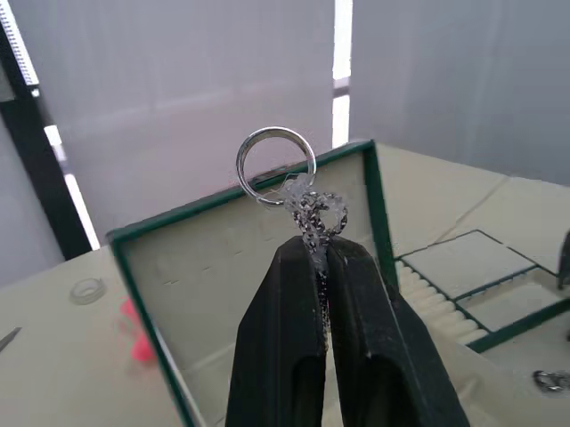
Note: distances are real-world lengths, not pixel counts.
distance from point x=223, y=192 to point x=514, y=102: 35.2 in
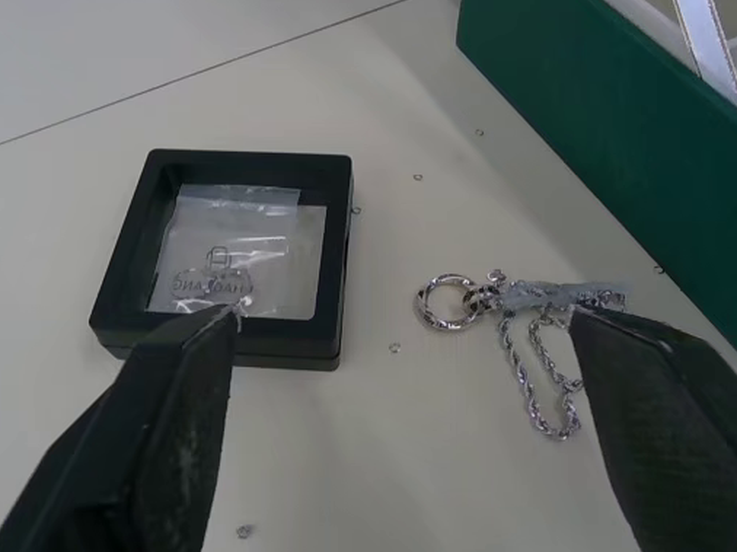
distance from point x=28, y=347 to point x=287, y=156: 4.0 in
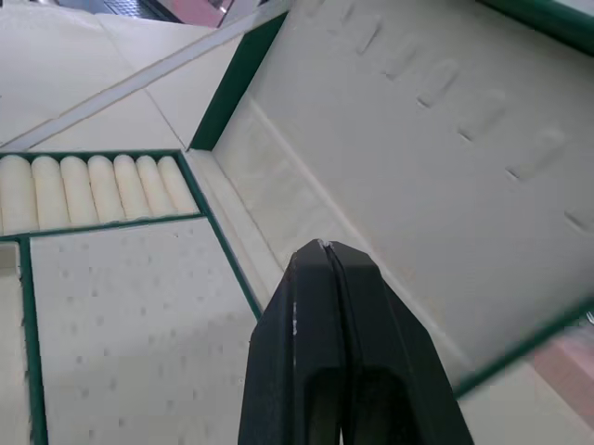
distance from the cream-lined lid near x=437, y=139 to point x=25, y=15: 21.9 in
